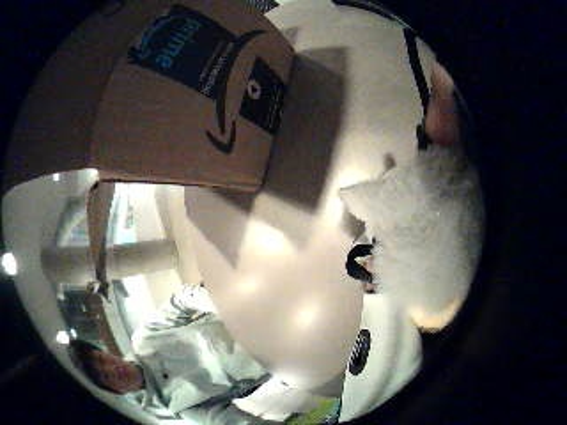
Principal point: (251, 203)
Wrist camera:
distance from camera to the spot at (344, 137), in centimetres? 10 cm.
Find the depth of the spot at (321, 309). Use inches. 4 in.
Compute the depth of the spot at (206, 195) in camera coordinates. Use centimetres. 24 cm.
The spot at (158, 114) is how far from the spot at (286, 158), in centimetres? 12 cm.
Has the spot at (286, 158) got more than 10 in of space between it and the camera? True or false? False.
